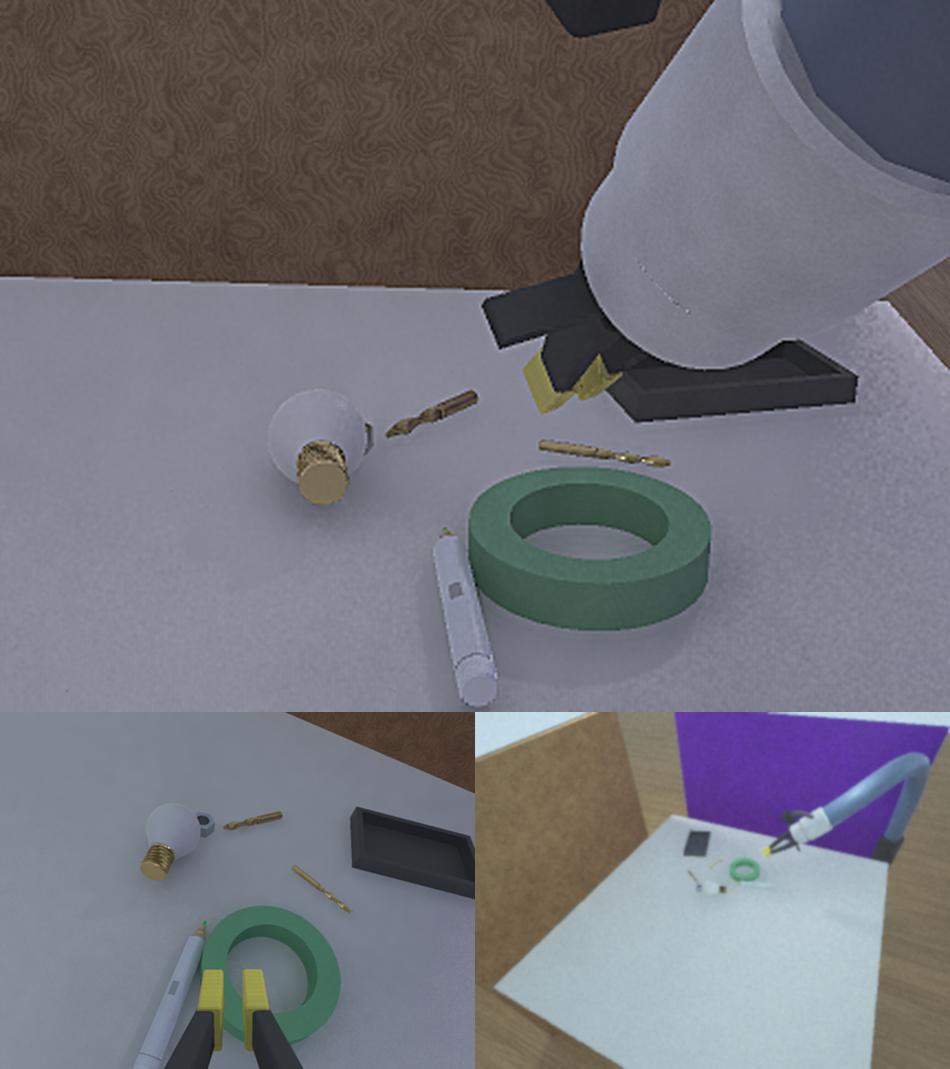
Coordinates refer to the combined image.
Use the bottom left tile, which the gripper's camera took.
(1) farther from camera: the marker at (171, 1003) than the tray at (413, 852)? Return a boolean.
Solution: False
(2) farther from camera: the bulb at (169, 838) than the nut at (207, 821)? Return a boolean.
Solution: False
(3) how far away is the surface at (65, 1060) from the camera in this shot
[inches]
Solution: 8.5
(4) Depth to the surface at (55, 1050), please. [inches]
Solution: 8.6
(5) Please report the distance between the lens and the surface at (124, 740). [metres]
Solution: 0.453
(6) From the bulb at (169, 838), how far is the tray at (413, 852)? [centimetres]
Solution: 30.8
